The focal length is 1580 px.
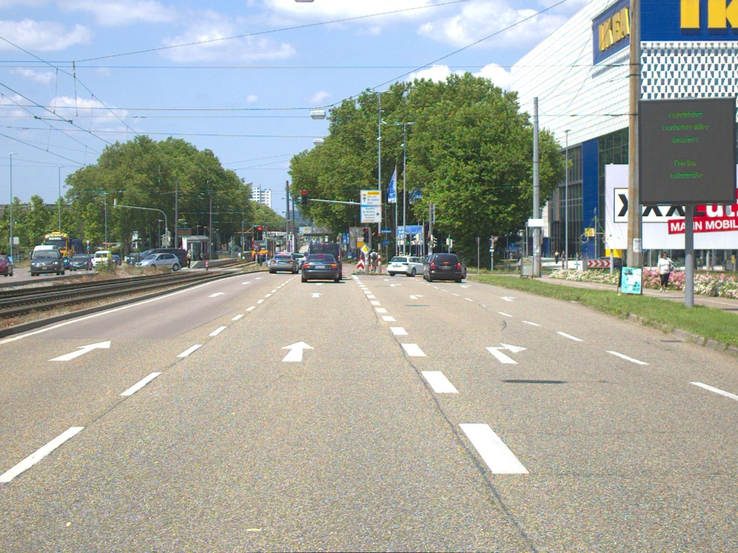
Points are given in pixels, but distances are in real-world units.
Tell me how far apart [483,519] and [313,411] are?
233 inches

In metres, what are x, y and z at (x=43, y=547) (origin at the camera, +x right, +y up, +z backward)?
(-1.66, -1.37, -8.06)

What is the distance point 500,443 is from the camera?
12216mm

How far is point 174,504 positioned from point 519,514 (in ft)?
6.61

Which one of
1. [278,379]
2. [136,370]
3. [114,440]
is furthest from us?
[136,370]

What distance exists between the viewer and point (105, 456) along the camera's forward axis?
11.3 metres

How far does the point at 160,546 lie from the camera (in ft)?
26.2

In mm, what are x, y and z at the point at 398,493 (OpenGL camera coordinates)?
(184, -1338, -9816)

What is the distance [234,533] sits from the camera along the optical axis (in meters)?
8.37

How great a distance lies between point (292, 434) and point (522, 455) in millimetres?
2086

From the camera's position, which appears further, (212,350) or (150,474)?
(212,350)

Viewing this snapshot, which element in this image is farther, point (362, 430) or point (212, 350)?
point (212, 350)

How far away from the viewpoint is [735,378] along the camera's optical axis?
19.6 metres

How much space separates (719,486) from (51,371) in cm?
1078

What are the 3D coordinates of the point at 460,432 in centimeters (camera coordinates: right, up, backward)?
(75, -126, -1293)

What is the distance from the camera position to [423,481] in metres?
10.3

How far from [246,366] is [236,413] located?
5.72 meters

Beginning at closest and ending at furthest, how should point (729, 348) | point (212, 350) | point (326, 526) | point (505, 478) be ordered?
point (326, 526) → point (505, 478) → point (212, 350) → point (729, 348)

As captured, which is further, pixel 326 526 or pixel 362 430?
pixel 362 430

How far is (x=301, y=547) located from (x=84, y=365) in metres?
12.5

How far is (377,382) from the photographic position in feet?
58.5

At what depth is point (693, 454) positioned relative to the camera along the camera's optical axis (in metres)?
11.8

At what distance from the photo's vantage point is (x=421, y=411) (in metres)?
14.7
